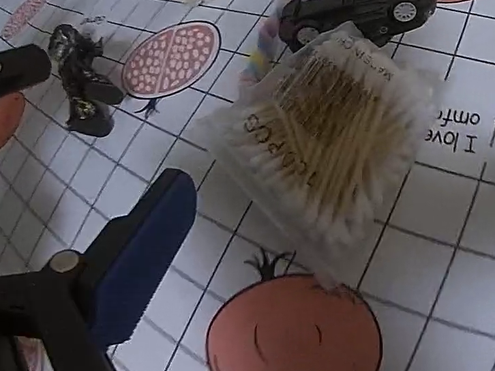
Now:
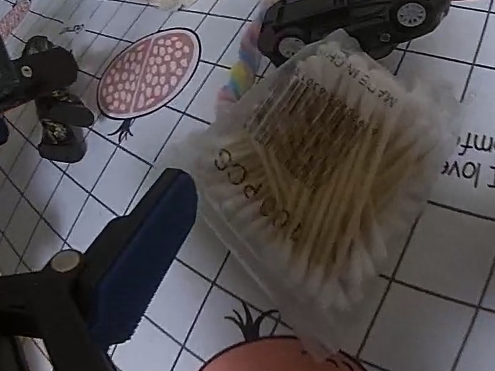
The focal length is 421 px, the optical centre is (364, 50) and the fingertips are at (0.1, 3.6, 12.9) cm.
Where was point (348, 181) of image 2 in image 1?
[354, 139]
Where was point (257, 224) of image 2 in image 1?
[279, 174]
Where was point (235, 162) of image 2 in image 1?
[262, 125]
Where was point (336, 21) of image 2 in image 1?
[344, 16]
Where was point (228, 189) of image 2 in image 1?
[255, 148]
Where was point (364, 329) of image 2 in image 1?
[363, 265]
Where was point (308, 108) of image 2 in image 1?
[323, 81]
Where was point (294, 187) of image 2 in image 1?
[311, 144]
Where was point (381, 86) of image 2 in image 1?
[381, 64]
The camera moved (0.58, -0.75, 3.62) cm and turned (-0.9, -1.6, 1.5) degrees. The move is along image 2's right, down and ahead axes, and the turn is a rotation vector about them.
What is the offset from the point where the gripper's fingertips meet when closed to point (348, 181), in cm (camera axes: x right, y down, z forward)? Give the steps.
Match in image 1: (354, 139)
Lens distortion: small
With the camera's turn undone = (354, 139) rotated by (0.9, 1.6, -1.5) degrees = (368, 132)
Disparity in y = 132 - 181 = -49 px
Pixels from centre = 132 - 50 = 82 px
Depth = (focal length × move down - pixels from centre × move ahead) / disparity = (421 × (-0.75) - 82 × 3.62) / (-49) = (-315.75 - 296.84) / (-49) = -612.59 / (-49) = 12.5 cm
Right of the camera = (x - centre x) × depth / focal length = (348 - 364) × 12.5 / 421 = -0.5 cm
Down from the camera = (y - centre y) × depth / focal length = (181 - 50) × 12.5 / 421 = 3.9 cm
From the fingertips = (right, down, depth) - fingertips = (-0.5, 3.9, 12.5) - (0.1, 3.6, 12.9) = (-0.6, 0.3, -0.4) cm
Between the fingers? yes
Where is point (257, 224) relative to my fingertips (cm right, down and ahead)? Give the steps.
Match in image 1: (279, 174)
Lens distortion: too large to triangulate
Depth ≈ 11.7 cm
Right of the camera ≈ -3.2 cm
Down from the camera ≈ 5.2 cm
From the fingertips = (right, down, depth) - fingertips = (-3.2, 5.2, 11.7) - (0.1, 3.6, 12.9) = (-3.3, 1.6, -1.2) cm
Between the fingers? maybe
